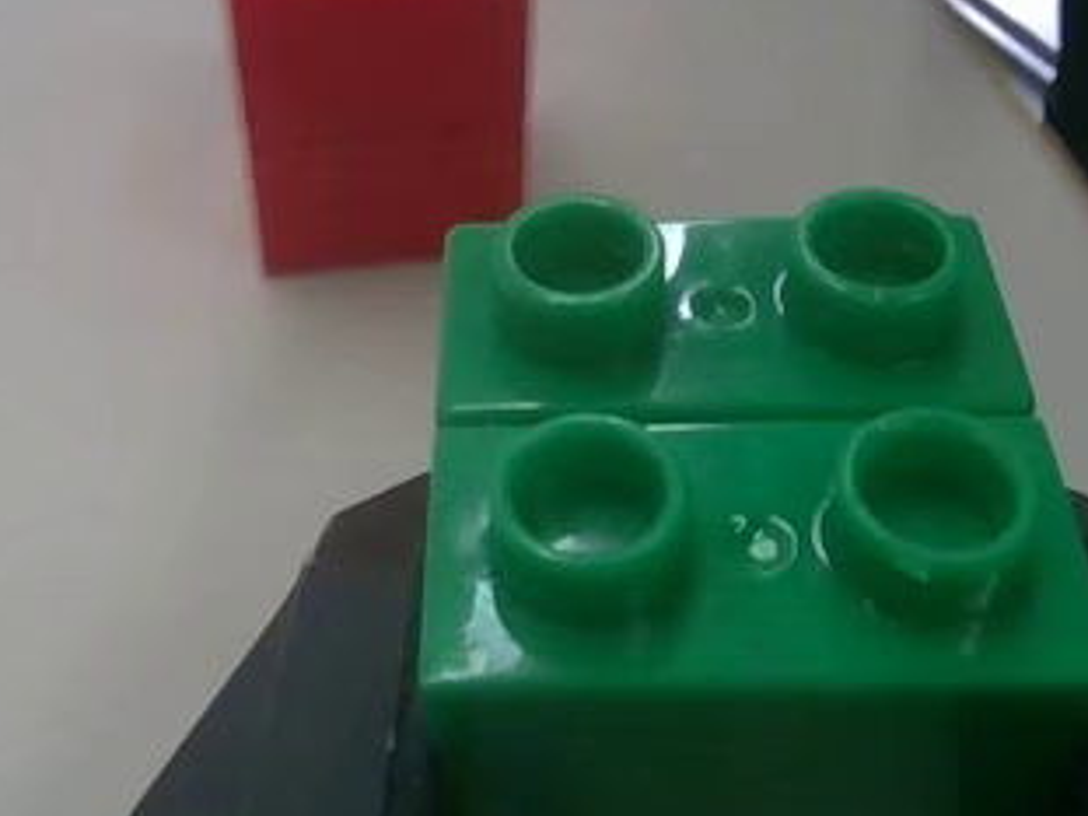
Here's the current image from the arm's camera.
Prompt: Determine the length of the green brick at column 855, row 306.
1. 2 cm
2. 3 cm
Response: 2

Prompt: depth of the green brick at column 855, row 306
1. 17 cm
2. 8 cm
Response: 2

